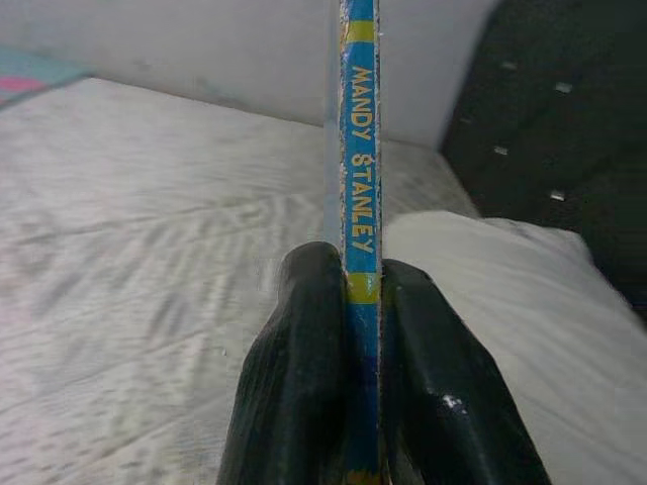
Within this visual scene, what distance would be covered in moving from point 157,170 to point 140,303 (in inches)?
16.85

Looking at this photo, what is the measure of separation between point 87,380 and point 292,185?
624mm

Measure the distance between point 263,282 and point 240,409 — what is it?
2.033ft

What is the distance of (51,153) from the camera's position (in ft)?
2.883

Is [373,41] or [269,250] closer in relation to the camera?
[373,41]

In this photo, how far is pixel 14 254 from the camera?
607mm

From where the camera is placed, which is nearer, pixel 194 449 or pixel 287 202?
pixel 194 449

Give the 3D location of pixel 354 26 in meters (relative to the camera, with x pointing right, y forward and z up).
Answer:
(0.006, 0.091, 0.048)

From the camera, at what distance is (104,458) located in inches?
15.93

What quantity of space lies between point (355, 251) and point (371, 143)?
2.3 cm

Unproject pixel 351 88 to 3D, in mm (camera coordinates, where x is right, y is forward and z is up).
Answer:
(5, 89, 33)

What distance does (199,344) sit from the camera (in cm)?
54.4

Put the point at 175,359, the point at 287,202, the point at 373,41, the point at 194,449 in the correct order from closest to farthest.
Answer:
the point at 373,41
the point at 194,449
the point at 175,359
the point at 287,202

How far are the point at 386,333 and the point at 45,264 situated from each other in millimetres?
677

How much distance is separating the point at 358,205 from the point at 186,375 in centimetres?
48.3

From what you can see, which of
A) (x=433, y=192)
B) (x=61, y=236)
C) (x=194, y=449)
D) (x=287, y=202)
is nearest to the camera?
(x=194, y=449)

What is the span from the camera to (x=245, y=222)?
810 millimetres

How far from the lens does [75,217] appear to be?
70.8cm

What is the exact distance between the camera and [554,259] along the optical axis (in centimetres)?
60.5

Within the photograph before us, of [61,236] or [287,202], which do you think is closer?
[61,236]

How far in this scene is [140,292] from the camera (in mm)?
594

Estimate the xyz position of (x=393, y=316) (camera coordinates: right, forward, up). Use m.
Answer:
(0.012, 0.074, -0.013)

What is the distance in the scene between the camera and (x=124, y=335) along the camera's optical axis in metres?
0.527
